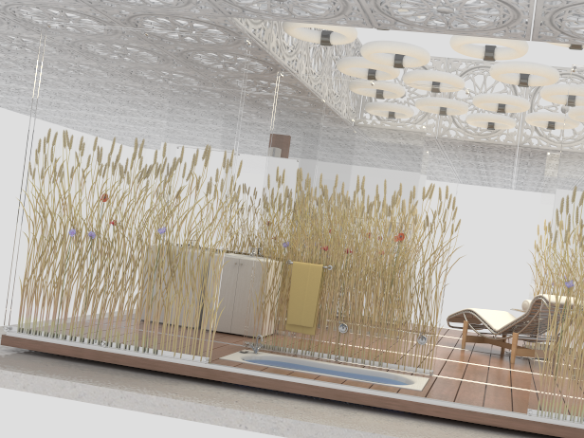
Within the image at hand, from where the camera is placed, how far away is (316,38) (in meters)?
8.25

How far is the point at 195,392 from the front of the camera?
6335 millimetres

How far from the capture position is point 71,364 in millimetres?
6907

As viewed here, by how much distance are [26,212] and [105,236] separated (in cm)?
74

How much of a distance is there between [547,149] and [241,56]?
22.5 ft

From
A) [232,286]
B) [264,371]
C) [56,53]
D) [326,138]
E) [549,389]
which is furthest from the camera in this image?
[232,286]

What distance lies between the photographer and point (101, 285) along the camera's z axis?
694 cm

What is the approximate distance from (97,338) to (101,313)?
21 cm

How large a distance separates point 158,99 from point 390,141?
213cm

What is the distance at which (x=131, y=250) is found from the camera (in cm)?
689

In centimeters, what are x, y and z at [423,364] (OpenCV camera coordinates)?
(118, 131, 750)

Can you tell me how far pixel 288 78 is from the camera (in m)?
7.94

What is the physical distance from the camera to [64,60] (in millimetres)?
7120

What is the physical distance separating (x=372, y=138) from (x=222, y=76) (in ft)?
5.39

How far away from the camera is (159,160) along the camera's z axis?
687cm

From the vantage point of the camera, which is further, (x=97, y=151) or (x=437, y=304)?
(x=437, y=304)

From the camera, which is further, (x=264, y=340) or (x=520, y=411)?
(x=264, y=340)

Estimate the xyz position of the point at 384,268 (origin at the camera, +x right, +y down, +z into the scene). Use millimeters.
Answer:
(844, 455, 7628)

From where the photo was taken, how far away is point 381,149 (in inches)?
303

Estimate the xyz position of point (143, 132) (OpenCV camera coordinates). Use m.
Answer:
(-1.20, -0.70, 6.92)

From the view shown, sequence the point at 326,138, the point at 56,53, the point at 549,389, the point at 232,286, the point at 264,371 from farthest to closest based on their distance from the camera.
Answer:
1. the point at 232,286
2. the point at 326,138
3. the point at 56,53
4. the point at 264,371
5. the point at 549,389

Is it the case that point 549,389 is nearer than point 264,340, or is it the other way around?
point 549,389

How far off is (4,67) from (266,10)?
599cm
